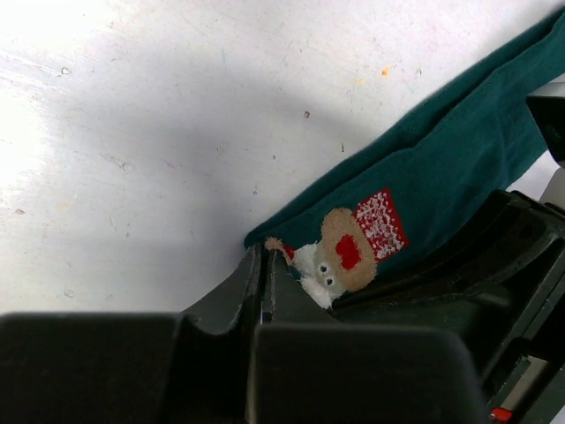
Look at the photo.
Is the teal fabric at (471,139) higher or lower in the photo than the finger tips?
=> higher
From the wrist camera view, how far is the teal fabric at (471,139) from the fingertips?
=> 13.6 centimetres
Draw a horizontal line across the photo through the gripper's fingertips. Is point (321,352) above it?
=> no
